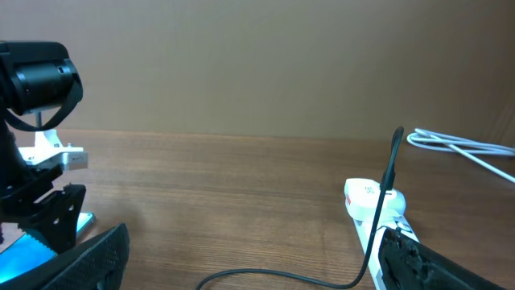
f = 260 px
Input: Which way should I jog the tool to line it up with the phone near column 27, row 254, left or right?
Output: Pretty sure it's left.
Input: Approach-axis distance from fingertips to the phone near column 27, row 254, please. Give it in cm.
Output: 15.1 centimetres along the approach axis.
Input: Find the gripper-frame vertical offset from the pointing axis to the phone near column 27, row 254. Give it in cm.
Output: Move 17.4 centimetres down.
